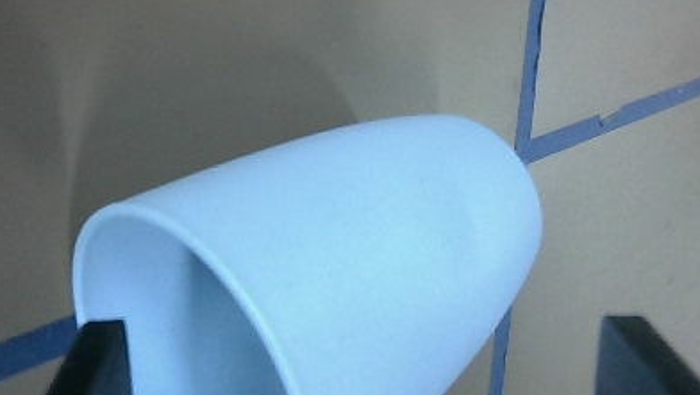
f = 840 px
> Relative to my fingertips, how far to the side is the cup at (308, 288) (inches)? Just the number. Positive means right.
-0.4
